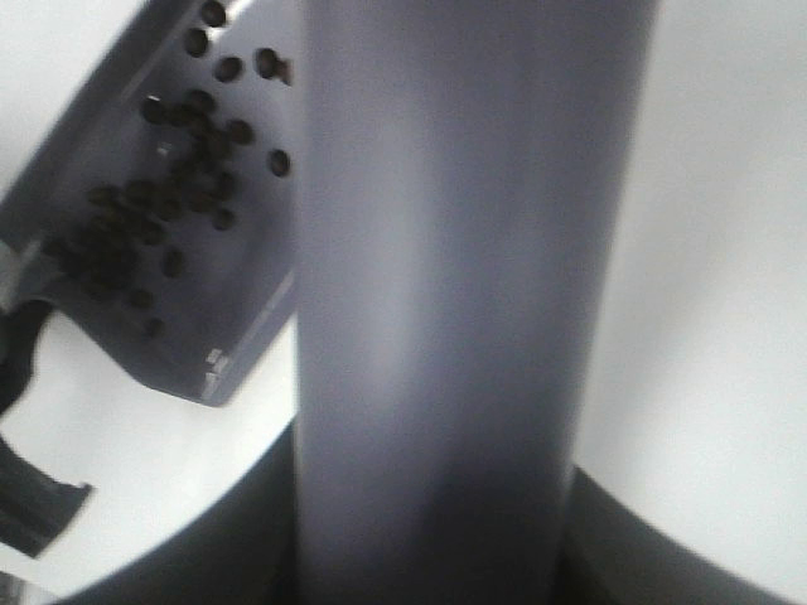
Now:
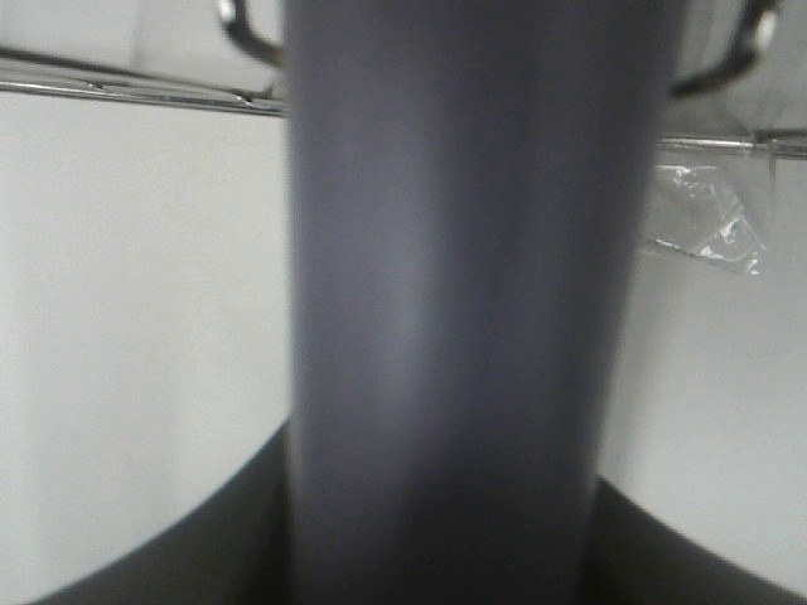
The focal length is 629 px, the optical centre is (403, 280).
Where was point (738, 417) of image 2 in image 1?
out of view
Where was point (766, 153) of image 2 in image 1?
out of view
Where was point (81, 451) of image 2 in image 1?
[784, 233]
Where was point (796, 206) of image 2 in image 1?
out of view
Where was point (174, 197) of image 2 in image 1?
out of view
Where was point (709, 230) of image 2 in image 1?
out of view
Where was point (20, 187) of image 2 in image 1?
out of view
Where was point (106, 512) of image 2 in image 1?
[776, 299]
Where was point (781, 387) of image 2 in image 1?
out of view
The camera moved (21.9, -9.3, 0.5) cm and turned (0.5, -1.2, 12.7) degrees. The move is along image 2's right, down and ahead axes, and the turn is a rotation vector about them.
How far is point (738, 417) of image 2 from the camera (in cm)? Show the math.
Same point in image 1: out of view, so can't triangulate
Depth by eye ≈ 15.8 cm
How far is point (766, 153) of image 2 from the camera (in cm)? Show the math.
Same point in image 1: out of view, so can't triangulate
Depth by eye ≈ 13.9 cm
